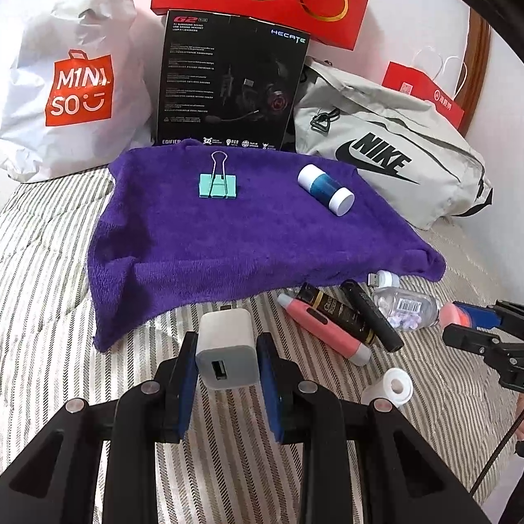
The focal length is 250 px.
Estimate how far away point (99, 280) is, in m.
0.14
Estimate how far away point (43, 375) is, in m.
0.13
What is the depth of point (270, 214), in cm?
27.1
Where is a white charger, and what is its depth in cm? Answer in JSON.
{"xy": [226, 351], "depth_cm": 10.0}
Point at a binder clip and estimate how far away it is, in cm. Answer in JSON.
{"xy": [217, 184], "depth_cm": 27.2}
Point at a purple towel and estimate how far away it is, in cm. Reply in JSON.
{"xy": [231, 245], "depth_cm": 23.0}
